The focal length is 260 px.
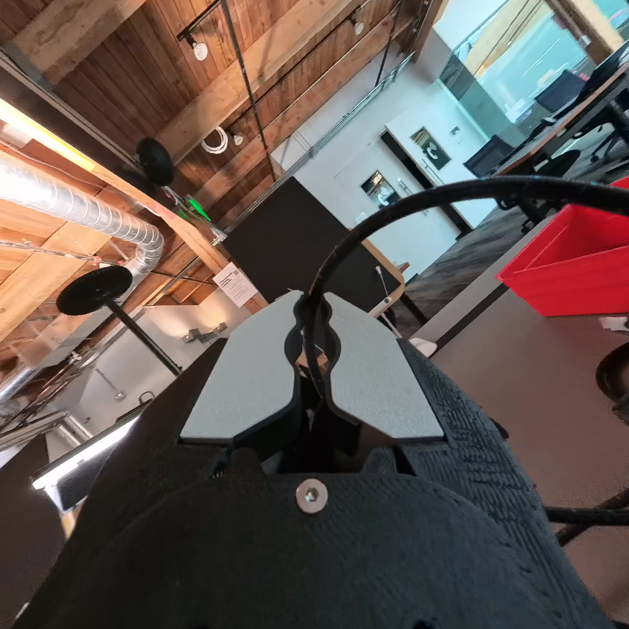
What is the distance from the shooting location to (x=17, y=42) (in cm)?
164.3

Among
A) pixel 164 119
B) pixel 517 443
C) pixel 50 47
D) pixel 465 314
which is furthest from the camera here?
pixel 164 119

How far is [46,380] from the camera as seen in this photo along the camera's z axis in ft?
13.070

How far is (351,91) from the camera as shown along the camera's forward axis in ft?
15.271

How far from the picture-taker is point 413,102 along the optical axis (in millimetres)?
4757

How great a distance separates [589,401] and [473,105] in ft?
20.348

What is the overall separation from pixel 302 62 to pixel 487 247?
3481 mm

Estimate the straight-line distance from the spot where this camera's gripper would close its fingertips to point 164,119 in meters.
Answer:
3.712

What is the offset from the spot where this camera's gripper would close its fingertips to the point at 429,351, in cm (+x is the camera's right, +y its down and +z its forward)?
(27.5, 9.8, 48.2)

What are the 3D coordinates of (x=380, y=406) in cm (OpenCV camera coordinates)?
(1.7, 2.5, 7.0)

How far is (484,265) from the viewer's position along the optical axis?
9.657 ft

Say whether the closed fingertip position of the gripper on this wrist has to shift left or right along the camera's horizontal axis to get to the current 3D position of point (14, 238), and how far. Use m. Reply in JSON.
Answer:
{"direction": "left", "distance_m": 2.983}

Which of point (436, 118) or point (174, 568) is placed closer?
point (174, 568)

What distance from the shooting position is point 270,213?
2.475 ft

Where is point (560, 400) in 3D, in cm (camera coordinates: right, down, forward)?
(28.7, 10.1, 30.8)

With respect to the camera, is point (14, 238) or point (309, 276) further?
point (14, 238)

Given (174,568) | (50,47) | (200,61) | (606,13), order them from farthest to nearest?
(606,13) → (200,61) → (50,47) → (174,568)

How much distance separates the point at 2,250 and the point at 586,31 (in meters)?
6.589

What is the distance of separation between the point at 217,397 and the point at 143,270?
3796 millimetres

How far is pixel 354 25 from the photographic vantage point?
11.873ft

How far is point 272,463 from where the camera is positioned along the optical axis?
6.02 inches

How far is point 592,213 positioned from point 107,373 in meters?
6.229

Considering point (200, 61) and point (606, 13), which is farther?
point (606, 13)

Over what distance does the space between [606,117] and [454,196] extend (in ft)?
12.096

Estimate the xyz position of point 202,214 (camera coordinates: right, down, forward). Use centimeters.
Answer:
(-149.9, -134.6, 353.6)

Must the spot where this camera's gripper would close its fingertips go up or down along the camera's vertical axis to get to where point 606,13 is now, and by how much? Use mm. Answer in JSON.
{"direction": "up", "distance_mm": 4142}

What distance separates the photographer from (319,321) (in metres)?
0.661
